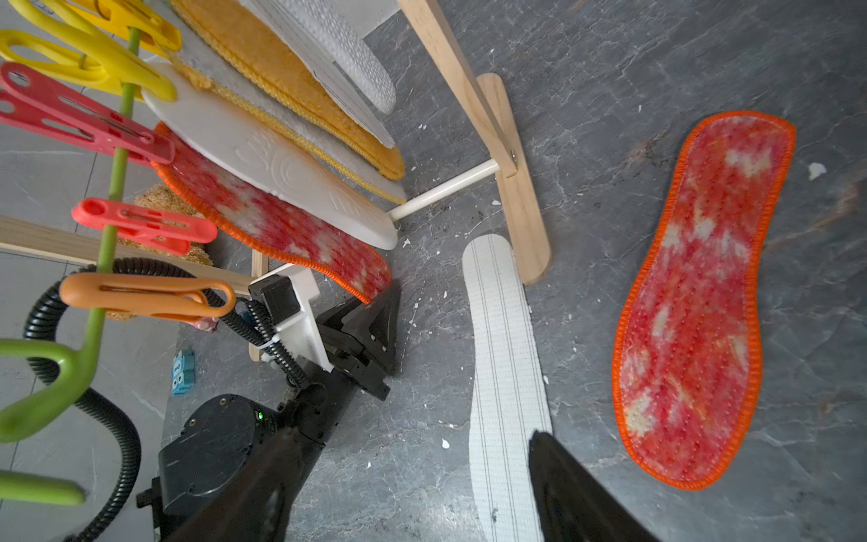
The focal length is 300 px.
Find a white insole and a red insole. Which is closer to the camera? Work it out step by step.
White insole: at (262, 155), depth: about 19.1 cm
Red insole: at (694, 301), depth: about 21.2 cm
Depths: 19.1 < 21.2
Answer: white insole
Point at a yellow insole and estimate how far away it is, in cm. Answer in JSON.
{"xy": [300, 79], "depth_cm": 24.1}
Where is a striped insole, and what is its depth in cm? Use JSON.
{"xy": [507, 351], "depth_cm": 27.8}
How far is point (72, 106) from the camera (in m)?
0.113
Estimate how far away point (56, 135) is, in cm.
11.6
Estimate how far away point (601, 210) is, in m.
0.262
